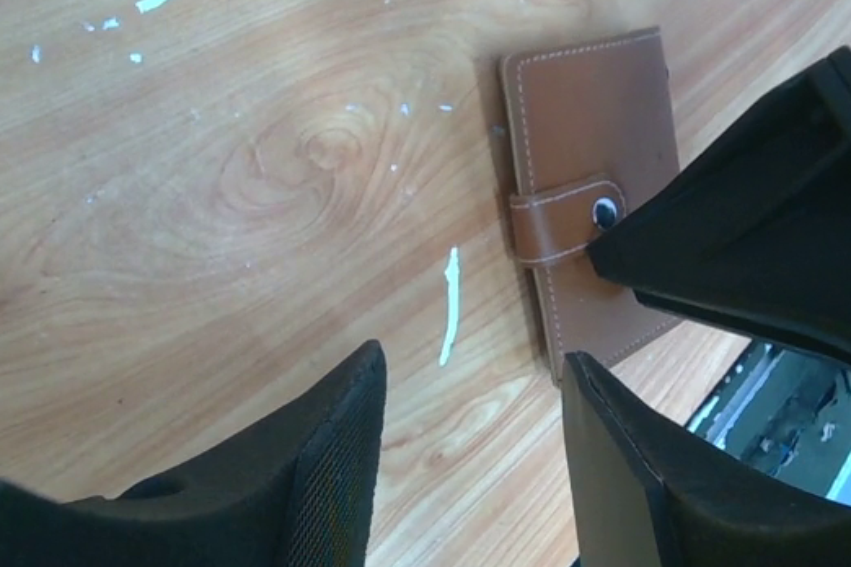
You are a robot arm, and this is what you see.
TCP advance needed to reach the card holder seen at (600, 123): 10 centimeters
lateral correction for the card holder seen at (600, 123): right 4 centimeters
